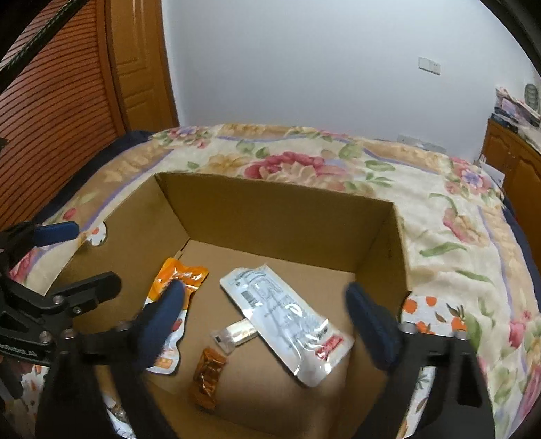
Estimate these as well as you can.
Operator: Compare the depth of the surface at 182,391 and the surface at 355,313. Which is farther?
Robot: The surface at 182,391.
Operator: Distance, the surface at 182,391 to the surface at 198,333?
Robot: 7.7 cm.
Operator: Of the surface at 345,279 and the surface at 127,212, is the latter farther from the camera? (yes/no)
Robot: No.
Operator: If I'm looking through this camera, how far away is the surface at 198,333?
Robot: 22.0 cm.
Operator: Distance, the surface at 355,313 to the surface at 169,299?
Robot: 9.4 cm.
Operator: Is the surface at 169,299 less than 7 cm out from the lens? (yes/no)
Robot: No.
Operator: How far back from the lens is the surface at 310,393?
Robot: 16.5 cm.
